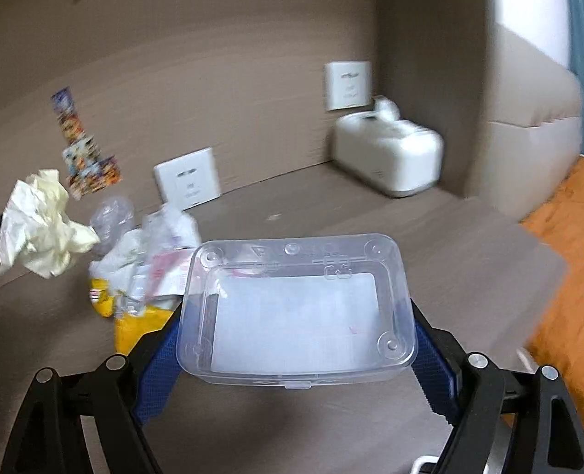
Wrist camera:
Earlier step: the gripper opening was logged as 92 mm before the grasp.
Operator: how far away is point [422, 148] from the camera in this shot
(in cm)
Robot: Approximately 35.6 cm.
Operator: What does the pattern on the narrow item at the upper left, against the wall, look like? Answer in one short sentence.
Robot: It has a busy, multicoloured pattern with patches of blue, orange and white.
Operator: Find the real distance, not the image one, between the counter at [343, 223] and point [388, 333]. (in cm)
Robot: Approximately 28.3 cm.
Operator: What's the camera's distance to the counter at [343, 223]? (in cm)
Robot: Approximately 36.3 cm.
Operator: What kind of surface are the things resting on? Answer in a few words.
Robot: A flat, dark grey surface
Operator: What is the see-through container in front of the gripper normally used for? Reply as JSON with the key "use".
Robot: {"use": "holding or storing things"}
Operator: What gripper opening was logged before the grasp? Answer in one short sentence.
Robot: The gripper opening was logged as 92 mm.
